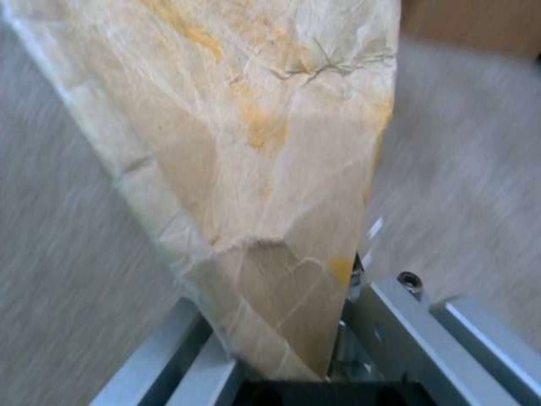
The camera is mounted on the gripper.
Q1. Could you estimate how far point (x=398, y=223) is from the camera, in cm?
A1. 28.6 cm

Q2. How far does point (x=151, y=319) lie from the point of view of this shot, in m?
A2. 0.181 m

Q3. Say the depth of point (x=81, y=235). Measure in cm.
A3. 19.0 cm

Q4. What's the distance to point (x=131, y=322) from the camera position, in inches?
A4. 7.0 in

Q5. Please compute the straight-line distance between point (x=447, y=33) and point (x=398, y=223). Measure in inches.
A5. 12.3 in

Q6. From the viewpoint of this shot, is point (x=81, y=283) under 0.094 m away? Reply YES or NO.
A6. NO

